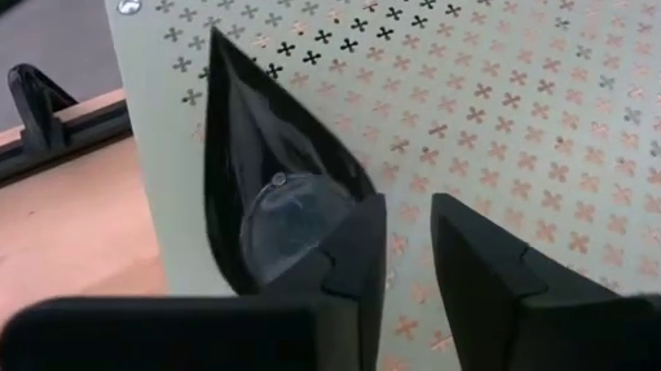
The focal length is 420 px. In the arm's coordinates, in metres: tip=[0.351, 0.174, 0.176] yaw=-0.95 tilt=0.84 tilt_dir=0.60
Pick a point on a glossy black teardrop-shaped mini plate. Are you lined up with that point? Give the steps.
Glossy black teardrop-shaped mini plate: pixel (268, 138)
Spot straight below the gripper: (403, 245)
Offset right in the image ≈ -0.047 m
Offset up in the image ≈ 0.037 m
Image right, in the arm's axes = (cos(yaw), sin(yaw)) = (cos(-0.95), sin(-0.95)) = (0.582, -0.813)
Image up, in the arm's axes = (-sin(yaw), cos(yaw)) = (0.813, 0.582)
Move = offset right × image right + offset up × image up = -0.047 × (0.582, -0.813) + 0.037 × (0.813, 0.582) = (0.003, 0.060) m
New position = tip + move = (0.351, 0.174) + (0.003, 0.060) = (0.354, 0.234) m
Length of the move = √(0.003² + 0.060²) = 0.060 m
Lined up (within 0.02 m)? 0.060 ≥ 0.02, so no
